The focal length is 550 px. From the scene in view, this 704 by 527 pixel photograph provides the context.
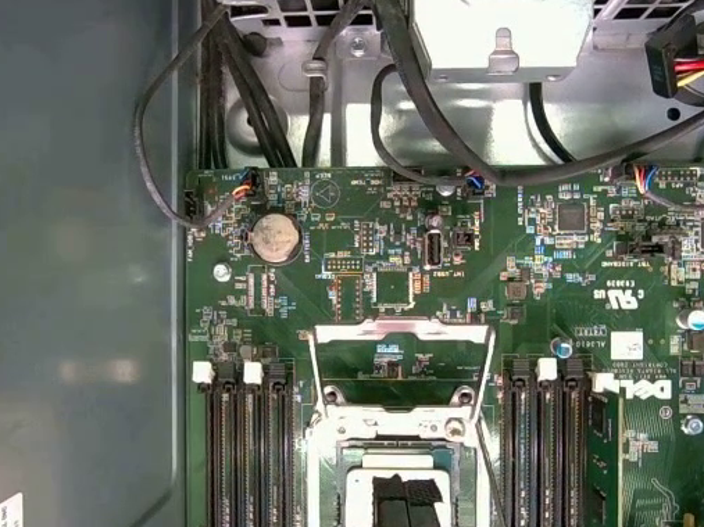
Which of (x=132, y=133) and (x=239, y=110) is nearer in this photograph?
(x=132, y=133)

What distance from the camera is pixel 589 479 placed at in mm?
212

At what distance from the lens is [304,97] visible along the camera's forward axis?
0.253 meters

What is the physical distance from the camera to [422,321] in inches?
8.97

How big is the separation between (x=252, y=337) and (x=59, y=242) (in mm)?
96

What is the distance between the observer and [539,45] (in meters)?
0.148

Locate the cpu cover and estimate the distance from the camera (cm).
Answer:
[399,329], 22.8 cm

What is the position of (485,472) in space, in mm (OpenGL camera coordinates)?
(55, -86, -222)

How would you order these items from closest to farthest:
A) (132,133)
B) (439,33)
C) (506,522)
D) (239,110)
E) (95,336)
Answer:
(439,33) < (95,336) < (132,133) < (506,522) < (239,110)

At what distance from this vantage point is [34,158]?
144 mm

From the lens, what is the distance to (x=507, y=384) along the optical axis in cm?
22.2

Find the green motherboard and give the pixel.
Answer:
[333, 219]

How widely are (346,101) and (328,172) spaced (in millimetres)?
38

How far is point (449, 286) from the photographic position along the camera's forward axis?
0.228 meters

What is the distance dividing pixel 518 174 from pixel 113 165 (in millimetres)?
149

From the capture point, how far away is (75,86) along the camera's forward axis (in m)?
0.164

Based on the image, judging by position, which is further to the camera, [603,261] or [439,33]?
[603,261]

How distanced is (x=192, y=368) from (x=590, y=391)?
0.539 feet

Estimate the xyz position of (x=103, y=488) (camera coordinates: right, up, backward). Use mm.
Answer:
(-79, -72, -172)
